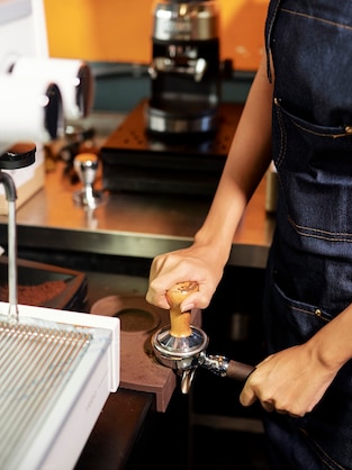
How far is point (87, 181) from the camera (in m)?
1.511
